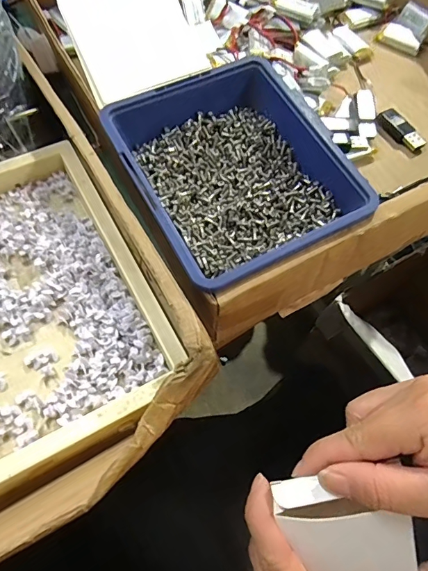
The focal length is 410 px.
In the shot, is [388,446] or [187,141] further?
[187,141]

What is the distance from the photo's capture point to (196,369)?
0.212 metres

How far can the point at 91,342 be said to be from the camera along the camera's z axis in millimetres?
242

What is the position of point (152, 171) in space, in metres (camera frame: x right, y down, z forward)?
(-0.040, -0.074, 0.270)

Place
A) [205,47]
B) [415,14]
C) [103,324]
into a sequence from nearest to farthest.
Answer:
[103,324] → [205,47] → [415,14]

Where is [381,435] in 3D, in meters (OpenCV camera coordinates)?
(0.083, 0.074, 0.205)

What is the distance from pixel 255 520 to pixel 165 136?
240 millimetres

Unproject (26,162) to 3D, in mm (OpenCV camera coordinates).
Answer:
(-130, -85, 287)

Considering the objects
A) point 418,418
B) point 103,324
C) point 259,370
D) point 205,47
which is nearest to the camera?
point 418,418

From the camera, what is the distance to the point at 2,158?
28.4 centimetres

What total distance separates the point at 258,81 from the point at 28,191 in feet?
0.581

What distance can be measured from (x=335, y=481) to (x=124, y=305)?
151mm

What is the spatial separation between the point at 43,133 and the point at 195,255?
160mm

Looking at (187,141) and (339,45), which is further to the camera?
(339,45)

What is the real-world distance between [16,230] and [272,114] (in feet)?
0.623

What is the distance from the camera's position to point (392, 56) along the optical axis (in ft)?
1.268

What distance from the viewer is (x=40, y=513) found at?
195 mm

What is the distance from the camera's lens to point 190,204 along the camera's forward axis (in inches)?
10.54

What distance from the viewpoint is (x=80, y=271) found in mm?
258

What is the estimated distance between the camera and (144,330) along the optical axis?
9.51 inches

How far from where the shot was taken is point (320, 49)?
367 mm

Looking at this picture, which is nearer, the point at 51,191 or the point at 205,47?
the point at 51,191

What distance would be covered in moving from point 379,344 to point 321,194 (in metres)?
0.468
